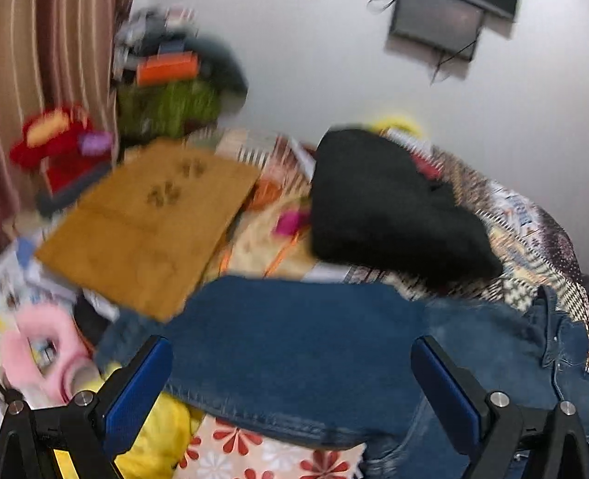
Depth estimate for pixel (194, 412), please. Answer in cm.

18.6 centimetres

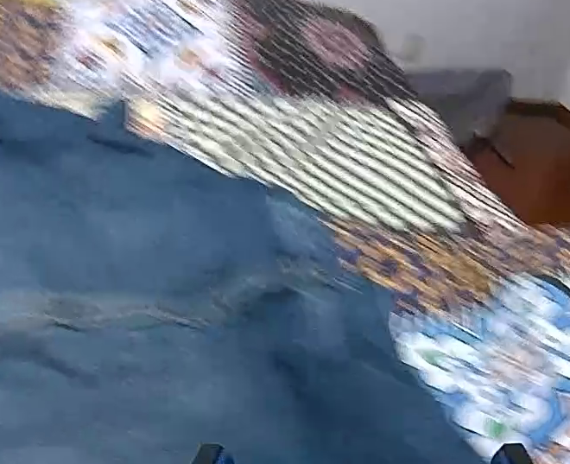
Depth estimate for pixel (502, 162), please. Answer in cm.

159.0 centimetres

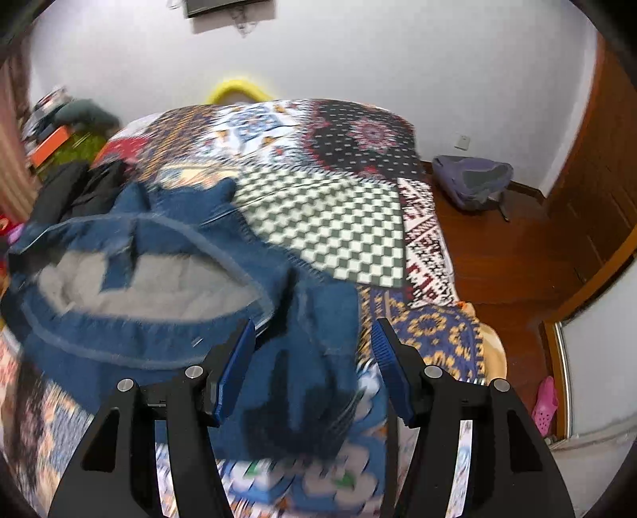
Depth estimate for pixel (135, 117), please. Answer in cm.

99.2 centimetres

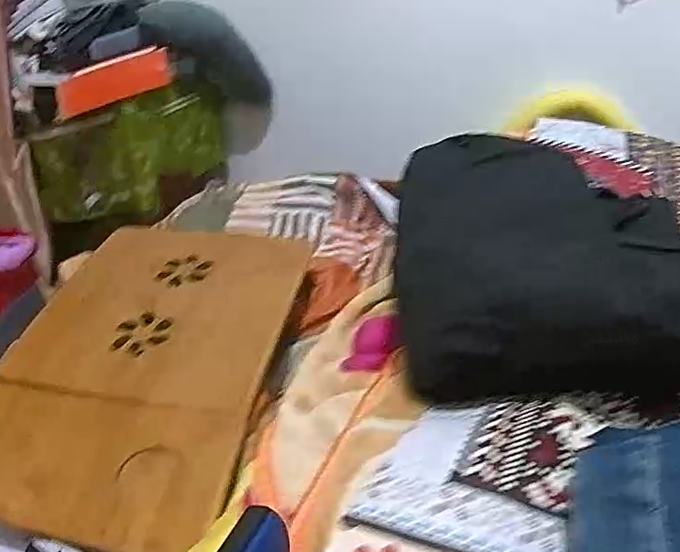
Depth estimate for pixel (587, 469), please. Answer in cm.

24.9 centimetres

